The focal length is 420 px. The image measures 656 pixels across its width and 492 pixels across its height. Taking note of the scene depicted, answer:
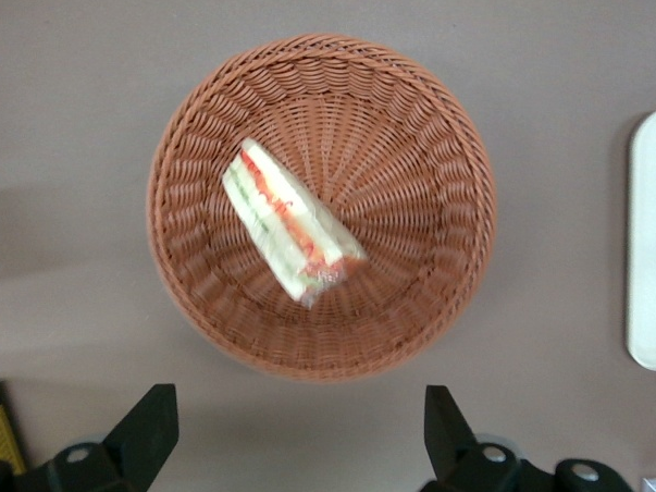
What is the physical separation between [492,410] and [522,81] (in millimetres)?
340

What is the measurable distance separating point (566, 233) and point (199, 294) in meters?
0.357

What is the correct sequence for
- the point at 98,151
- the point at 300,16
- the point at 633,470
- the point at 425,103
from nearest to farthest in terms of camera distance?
the point at 425,103
the point at 300,16
the point at 98,151
the point at 633,470

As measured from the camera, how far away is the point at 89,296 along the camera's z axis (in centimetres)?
43.1

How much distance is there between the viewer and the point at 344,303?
0.414 meters

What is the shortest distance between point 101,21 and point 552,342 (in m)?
0.529

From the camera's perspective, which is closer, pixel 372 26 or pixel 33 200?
pixel 372 26

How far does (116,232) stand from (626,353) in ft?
1.774

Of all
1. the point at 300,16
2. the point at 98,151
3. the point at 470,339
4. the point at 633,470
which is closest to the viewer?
the point at 300,16

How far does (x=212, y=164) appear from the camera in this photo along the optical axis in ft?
1.270

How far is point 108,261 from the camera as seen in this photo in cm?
42.2

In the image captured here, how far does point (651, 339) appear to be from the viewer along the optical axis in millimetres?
434

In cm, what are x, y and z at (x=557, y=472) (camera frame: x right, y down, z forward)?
(5.3, 5.2, 9.4)

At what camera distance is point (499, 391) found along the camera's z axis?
0.451m

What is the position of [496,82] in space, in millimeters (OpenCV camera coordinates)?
(152, -148, 380)

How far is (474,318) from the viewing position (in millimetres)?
432

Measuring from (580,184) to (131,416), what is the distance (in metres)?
0.423

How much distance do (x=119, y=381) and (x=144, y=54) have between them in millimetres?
329

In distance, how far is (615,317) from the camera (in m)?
0.430

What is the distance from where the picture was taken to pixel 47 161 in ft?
1.313

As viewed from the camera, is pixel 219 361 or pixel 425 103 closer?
pixel 425 103

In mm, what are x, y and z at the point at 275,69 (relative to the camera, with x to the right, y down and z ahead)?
(-41, -139, 336)

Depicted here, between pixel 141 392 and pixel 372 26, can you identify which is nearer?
pixel 372 26
